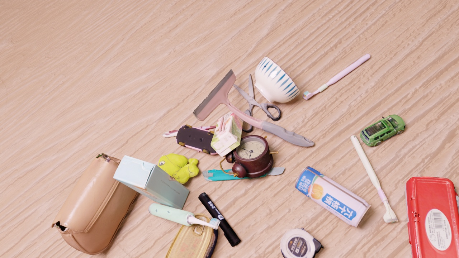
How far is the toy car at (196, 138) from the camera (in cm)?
77.7
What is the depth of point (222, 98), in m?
0.70
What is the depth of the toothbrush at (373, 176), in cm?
64.1
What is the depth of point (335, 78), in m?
0.77
